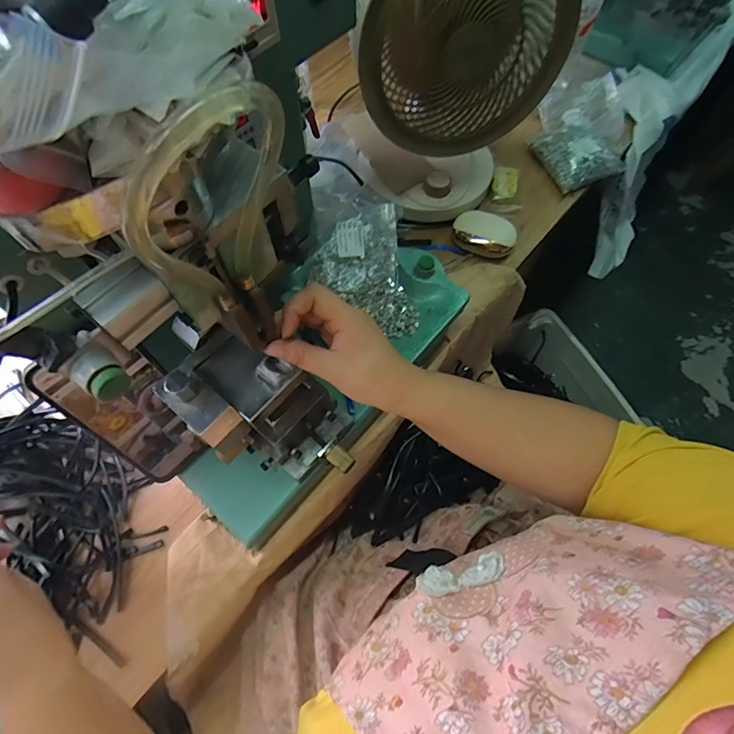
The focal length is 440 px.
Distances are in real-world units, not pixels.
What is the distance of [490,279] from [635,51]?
0.555 meters

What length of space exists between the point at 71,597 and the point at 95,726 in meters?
0.188

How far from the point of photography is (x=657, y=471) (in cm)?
31.2

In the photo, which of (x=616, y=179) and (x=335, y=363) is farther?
(x=616, y=179)

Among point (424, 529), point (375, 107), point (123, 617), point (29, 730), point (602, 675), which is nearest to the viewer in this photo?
point (602, 675)

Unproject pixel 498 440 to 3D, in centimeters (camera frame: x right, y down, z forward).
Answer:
(10.5, 5.9, 34.9)

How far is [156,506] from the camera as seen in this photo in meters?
0.483

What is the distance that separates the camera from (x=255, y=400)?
333mm

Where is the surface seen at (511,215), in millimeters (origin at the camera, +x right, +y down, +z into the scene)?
(214, -225, 652)

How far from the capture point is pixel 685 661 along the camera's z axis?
20.2 cm

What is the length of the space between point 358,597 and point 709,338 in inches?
62.96

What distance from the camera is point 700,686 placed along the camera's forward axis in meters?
0.192

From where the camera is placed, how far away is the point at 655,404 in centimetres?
137.5

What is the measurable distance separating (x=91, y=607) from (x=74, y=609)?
0.015 m

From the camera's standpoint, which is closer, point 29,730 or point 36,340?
point 36,340

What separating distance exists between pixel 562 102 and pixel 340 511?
74.4 cm

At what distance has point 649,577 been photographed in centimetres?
24.4

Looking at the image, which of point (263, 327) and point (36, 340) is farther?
point (263, 327)

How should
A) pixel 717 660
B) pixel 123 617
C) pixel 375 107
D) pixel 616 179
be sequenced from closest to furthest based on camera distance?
pixel 717 660 < pixel 123 617 < pixel 375 107 < pixel 616 179

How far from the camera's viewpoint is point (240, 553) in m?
0.452

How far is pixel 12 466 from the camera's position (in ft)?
1.511

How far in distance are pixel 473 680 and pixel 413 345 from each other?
0.318 meters

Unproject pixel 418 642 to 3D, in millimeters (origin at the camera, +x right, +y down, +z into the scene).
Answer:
(32, 173, 275)
